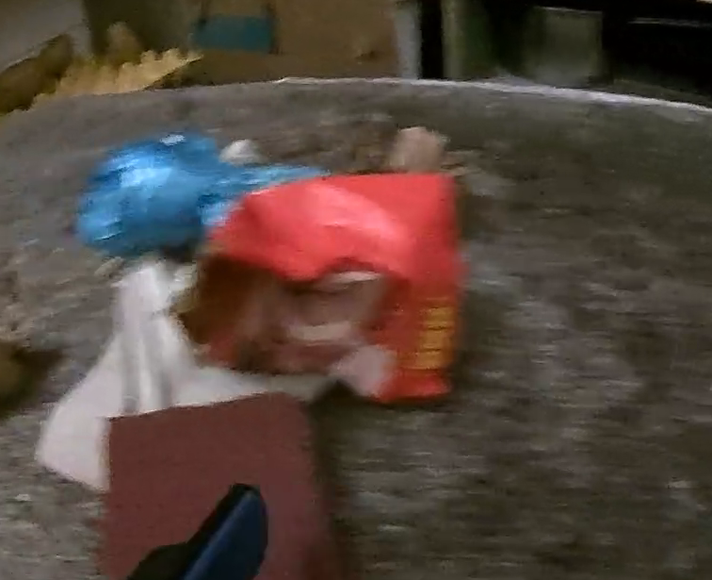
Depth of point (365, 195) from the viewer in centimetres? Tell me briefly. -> About 16.9 centimetres.
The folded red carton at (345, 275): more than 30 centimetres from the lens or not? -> no
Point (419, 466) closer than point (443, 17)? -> yes
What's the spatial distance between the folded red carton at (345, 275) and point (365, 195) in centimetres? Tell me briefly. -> Close to 2.8 centimetres.
